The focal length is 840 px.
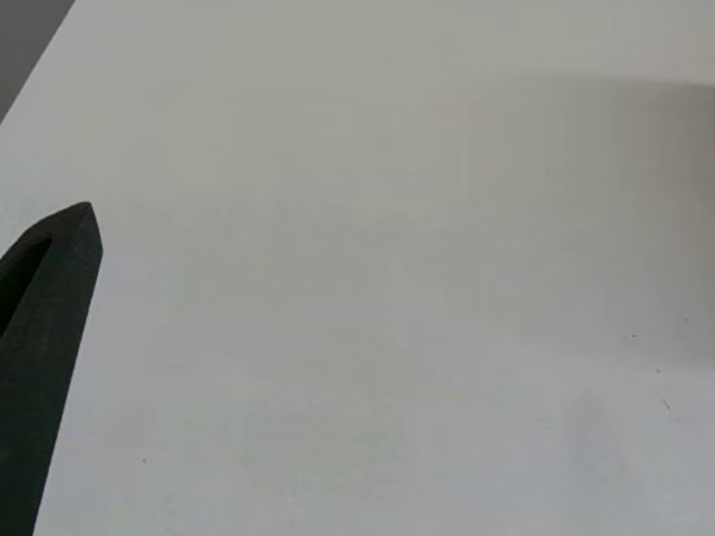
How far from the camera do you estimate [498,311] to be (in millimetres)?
365

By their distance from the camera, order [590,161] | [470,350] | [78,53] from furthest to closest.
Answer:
[78,53] > [590,161] > [470,350]

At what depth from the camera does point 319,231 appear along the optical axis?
0.39 m

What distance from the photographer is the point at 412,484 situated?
306mm

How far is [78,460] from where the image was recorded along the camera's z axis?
12.00 inches

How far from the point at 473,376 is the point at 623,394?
0.06 metres

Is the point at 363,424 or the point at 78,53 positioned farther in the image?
the point at 78,53

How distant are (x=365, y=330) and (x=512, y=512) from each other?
9.6 cm

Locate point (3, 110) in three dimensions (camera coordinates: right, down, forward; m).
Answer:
(-0.381, -0.169, 0.898)

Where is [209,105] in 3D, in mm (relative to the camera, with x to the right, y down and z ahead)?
(-80, -88, 452)

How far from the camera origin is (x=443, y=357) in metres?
0.35

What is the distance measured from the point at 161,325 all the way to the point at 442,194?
0.15m

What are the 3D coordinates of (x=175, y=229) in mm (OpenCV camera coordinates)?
(-84, -18, 387)

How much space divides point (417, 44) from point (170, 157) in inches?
6.88

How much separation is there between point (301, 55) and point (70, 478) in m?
0.29

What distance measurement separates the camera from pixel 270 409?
32.5cm

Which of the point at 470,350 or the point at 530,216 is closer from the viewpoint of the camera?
the point at 470,350

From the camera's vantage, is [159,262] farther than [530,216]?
No

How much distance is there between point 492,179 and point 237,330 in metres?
0.16

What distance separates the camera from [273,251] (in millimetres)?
382

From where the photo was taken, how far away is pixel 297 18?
51.8 cm

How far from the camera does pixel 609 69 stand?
1.642ft

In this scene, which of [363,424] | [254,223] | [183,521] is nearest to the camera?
[183,521]
